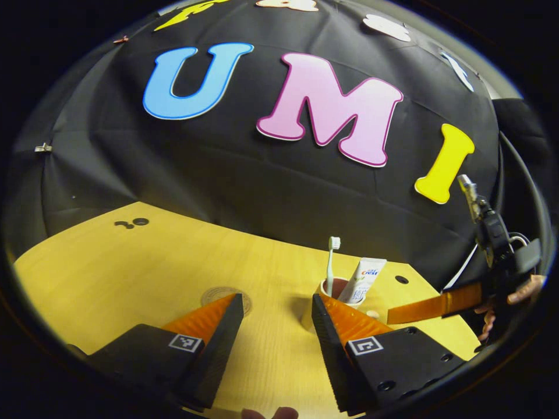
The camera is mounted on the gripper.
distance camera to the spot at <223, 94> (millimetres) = 385
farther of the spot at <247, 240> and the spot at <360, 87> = spot at <247, 240>
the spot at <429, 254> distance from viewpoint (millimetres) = 582
